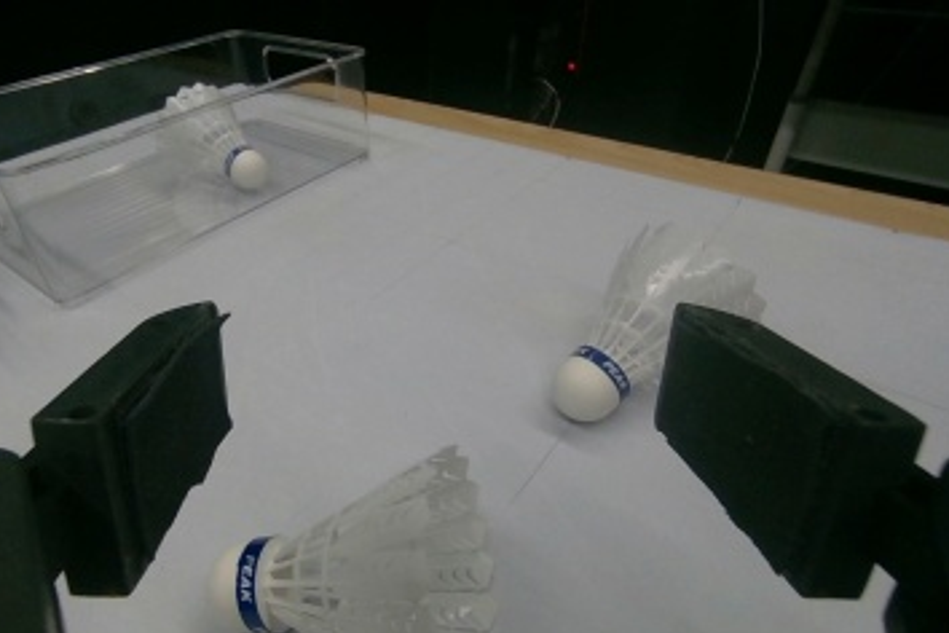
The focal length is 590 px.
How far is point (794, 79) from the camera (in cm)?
132.3
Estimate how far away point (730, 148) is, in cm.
149.2
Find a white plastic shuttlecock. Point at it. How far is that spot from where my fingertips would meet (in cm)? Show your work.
Where the fingertips would meet: pixel (441, 356), depth ≈ 11.2 cm
White plastic shuttlecock: pixel (379, 580), depth ≈ 12.6 cm
Ahead = object depth − fingertip depth = 12.6 − 11.2 = 1.4 cm
Right of the fingertips ≈ -1.2 cm
Down from the fingertips ≈ 5.0 cm
Straight-line distance = √(ahead² + right² + down²) = √(1.4² + (-1.2)² + 5.0²) = 5.3 cm
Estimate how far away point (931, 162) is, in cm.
124.2
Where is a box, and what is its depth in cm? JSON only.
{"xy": [79, 162], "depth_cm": 28.1}
